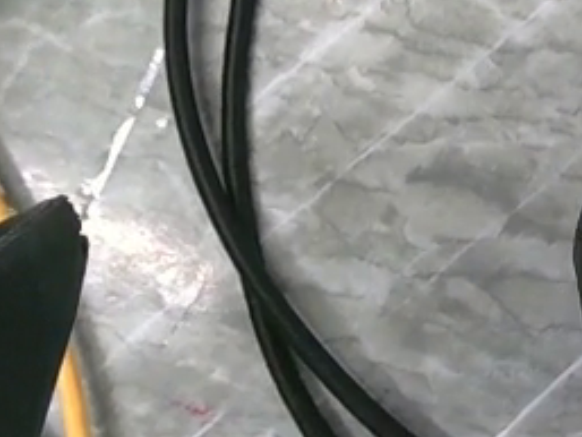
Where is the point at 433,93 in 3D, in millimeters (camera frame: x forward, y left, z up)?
(224, -36, 32)

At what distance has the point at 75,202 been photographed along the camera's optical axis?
9.45 inches

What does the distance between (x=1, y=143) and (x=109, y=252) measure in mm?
41

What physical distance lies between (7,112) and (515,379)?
14.9cm

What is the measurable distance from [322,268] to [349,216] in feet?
0.050

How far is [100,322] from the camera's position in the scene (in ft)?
0.797

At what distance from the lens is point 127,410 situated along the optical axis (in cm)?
24.5

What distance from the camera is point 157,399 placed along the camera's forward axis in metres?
0.243

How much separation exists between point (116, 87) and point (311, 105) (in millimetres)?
51

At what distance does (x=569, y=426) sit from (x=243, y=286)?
0.090 m

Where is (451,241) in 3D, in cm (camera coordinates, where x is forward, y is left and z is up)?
(22.8, -4.1, -0.6)

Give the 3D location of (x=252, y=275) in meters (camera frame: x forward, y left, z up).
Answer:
(0.224, 0.009, -0.013)

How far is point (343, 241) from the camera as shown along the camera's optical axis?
23.2 centimetres

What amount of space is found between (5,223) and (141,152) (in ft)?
0.343

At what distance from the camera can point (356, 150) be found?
22.9 cm

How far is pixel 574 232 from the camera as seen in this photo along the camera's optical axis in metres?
0.224

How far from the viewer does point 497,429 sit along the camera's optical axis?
9.14 inches

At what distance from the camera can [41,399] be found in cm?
13.8
